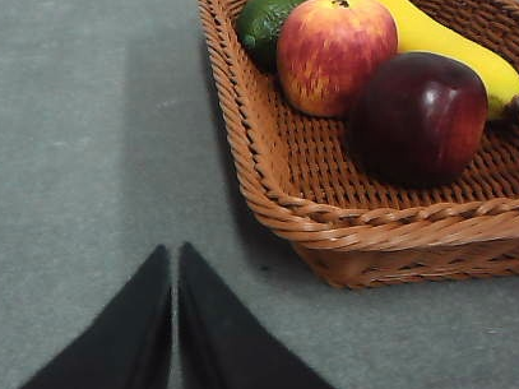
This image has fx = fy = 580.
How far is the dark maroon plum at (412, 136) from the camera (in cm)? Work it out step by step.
True size ~ 6.7 cm
Endpoints: (399, 186), (434, 54)
Size in the image = sqrt((434 - 399)**2 + (186 - 54)**2) = 137 px
Distance from the camera = focal length * true size / size in the image = 580 * 6.7 / 137 = 28.4 cm
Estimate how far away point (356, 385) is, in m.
0.221
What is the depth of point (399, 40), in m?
0.362
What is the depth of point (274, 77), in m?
0.396
